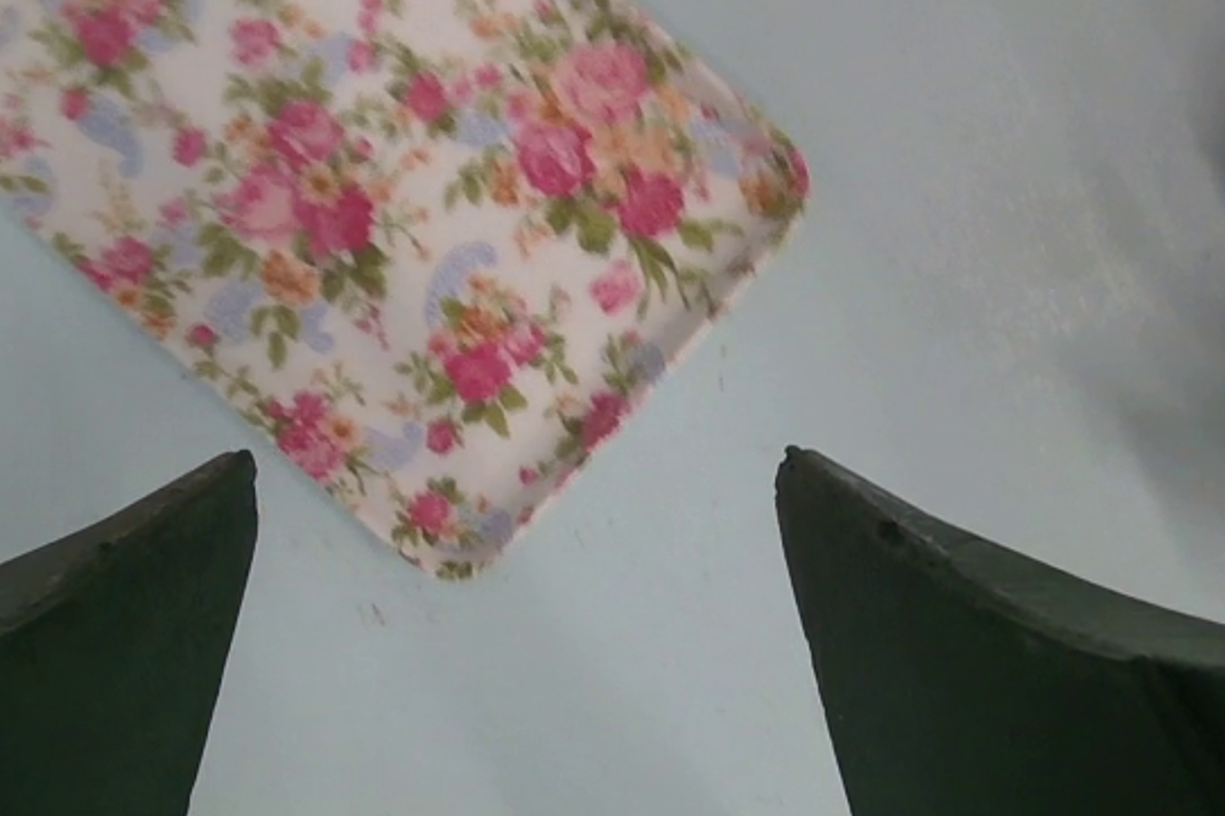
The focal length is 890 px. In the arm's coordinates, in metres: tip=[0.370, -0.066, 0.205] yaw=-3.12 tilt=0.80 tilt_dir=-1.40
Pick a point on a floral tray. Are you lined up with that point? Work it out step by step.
Floral tray: at (335, 123)
Where the gripper would land if it went straight down: (600, 365)
Gap right in the image ≈ -0.102 m
Gap up in the image ≈ 0.095 m
Image right, in the arm's axes = (cos(yaw), sin(yaw)) = (cos(-3.12), sin(-3.12)) = (-1.000, -0.022)
Image up, in the arm's axes = (-sin(yaw), cos(yaw)) = (0.022, -1.000)
Move = gap right * image right + gap up * image up = -0.102 * (-1.000, -0.022) + 0.095 * (0.022, -1.000) = (0.104, -0.093) m
Goal = tip + move = (0.370, -0.066) + (0.104, -0.093) = (0.474, -0.159) m
Distance to move = sqrt(0.104^2 + (-0.093)^2) = 0.140 m
Lined up (within 0.02 m)? 0.140 >= 0.02, so no
